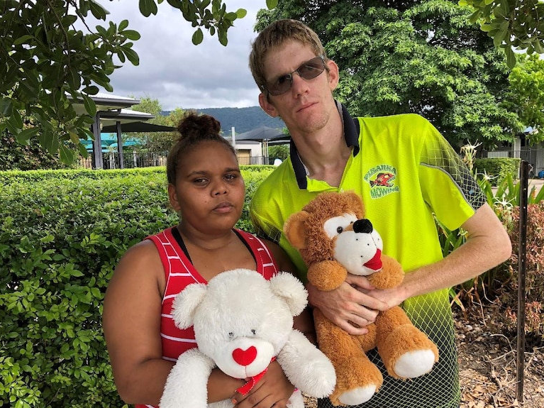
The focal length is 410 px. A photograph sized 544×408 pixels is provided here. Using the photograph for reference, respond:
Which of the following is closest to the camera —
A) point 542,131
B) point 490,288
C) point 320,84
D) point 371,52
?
point 320,84

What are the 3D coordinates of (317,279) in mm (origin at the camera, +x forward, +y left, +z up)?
(1516, -170, -284)

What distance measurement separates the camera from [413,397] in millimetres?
1757

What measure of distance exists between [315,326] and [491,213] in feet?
2.96

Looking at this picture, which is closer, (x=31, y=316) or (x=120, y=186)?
(x=31, y=316)

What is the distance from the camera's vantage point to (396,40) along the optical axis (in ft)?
61.7

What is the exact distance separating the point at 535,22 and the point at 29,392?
12.7 feet

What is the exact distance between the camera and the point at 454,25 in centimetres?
1917

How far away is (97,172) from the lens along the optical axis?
38.7ft

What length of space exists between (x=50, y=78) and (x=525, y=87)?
80.4ft

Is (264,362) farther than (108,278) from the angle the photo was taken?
No

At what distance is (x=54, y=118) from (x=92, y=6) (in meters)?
0.67

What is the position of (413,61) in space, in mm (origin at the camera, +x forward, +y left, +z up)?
(18305, -6452, 6480)

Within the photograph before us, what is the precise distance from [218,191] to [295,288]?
1.64 feet

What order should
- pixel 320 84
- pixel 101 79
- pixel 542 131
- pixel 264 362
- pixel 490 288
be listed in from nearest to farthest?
pixel 264 362, pixel 320 84, pixel 101 79, pixel 490 288, pixel 542 131

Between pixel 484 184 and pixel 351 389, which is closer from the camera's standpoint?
pixel 351 389

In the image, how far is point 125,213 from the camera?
3391mm

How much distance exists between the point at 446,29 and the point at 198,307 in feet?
71.4

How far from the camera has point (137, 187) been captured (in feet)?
16.8

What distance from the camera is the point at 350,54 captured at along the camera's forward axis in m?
19.7

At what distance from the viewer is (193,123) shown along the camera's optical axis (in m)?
1.82

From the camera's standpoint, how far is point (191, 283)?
5.13ft

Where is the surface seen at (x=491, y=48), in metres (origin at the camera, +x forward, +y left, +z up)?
(19.74, -10.82, 7.64)
